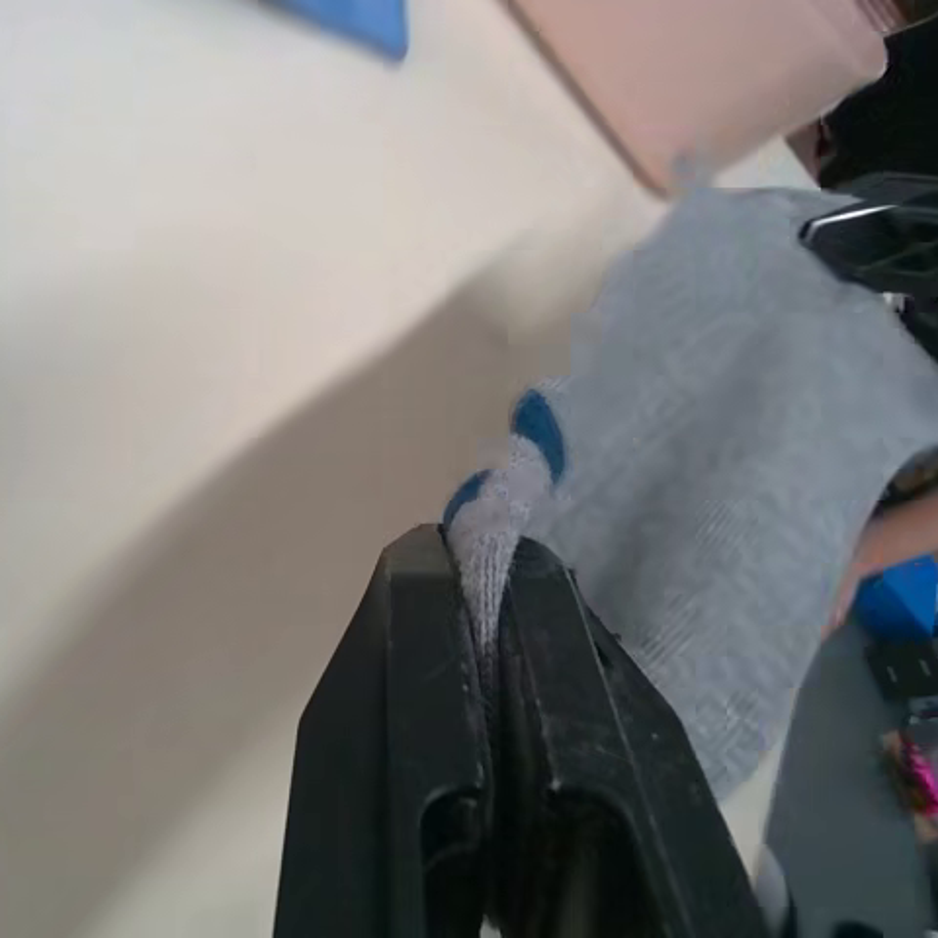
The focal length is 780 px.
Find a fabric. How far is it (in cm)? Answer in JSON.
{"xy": [724, 434], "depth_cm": 13.5}
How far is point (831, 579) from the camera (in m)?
0.126
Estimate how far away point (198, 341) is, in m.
0.177
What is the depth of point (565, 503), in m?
0.117
